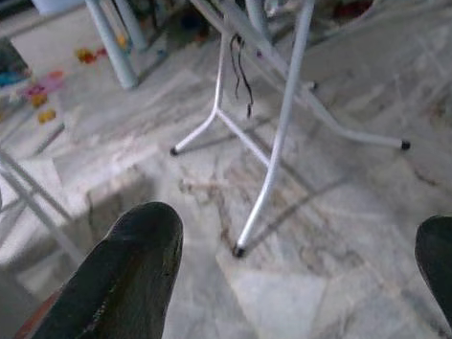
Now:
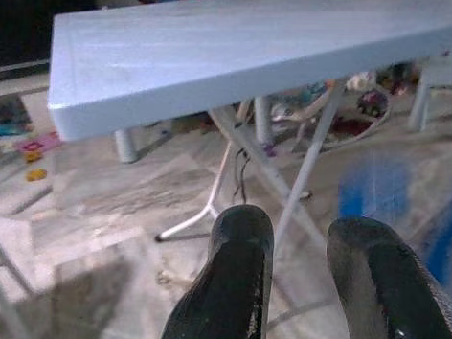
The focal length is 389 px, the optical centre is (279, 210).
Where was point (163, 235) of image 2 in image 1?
[177, 147]
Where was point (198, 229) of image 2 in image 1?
[210, 136]
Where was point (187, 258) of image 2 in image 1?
[204, 164]
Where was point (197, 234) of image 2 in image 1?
[210, 141]
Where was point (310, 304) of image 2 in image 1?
[328, 185]
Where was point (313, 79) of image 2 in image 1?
out of view
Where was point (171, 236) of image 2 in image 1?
[186, 147]
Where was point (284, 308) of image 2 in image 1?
[303, 192]
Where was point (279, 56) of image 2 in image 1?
out of view
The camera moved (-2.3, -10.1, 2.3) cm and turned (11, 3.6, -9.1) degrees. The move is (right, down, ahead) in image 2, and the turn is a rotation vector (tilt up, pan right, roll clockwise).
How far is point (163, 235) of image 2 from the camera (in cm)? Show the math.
Match in image 1: (177, 147)
Lens distortion: small
Corrected for the turn = (177, 147) rotated by (-11, -3.6, 9.1) degrees = (158, 204)
Parallax in y = 204 - 235 = -31 px
Pixels from centre = 204 - 210 = -6 px
Depth = (focal length * move down - pixels from centre * move ahead) / parallax = (389 * (-10.1) - (-6) * 2.3) / (-31) = (-3928.9 - (-13.8)) / (-31) = -3915.1 / (-31) = 126.3 cm
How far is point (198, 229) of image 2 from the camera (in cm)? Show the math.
Match in image 1: (210, 136)
Lens distortion: small
Corrected for the turn = (210, 136) rotated by (-11, -3.6, 9.1) degrees = (193, 199)
Parallax in y = 199 - 229 = -30 px
Pixels from centre = 199 - 210 = -11 px
Depth = (focal length * move down - pixels from centre * move ahead) / parallax = (389 * (-10.1) - (-11) * 2.3) / (-30) = (-3928.9 - (-25.3)) / (-30) = -3903.6 / (-30) = 130.1 cm
